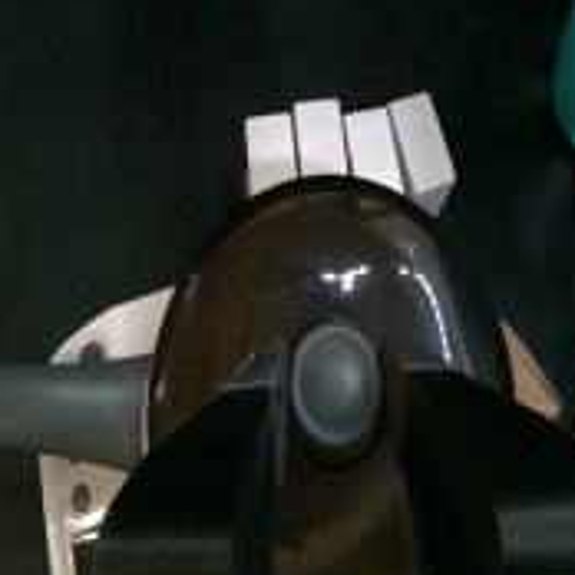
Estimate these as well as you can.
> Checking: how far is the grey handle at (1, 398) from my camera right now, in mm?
I'd say 176 mm.
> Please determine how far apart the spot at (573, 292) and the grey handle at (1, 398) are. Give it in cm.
It's about 26.4 cm.
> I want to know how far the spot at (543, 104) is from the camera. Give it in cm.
That's 29.7 cm.
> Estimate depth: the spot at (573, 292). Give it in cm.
Depth: 26.6 cm.
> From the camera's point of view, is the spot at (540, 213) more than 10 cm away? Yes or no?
yes
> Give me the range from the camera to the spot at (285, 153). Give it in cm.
Close to 23.0 cm.
